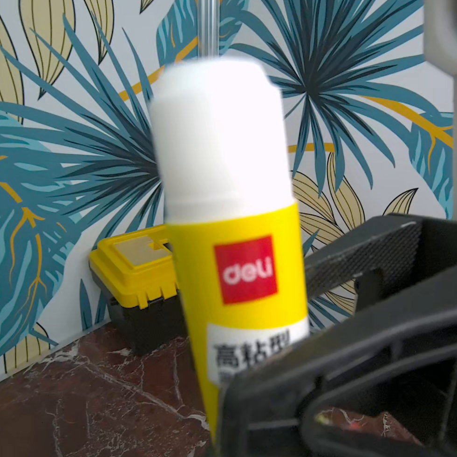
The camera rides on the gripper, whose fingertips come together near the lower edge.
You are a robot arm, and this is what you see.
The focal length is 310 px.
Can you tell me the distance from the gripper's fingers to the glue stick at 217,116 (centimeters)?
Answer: around 9 centimetres
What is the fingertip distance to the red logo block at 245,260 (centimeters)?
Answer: around 7 centimetres
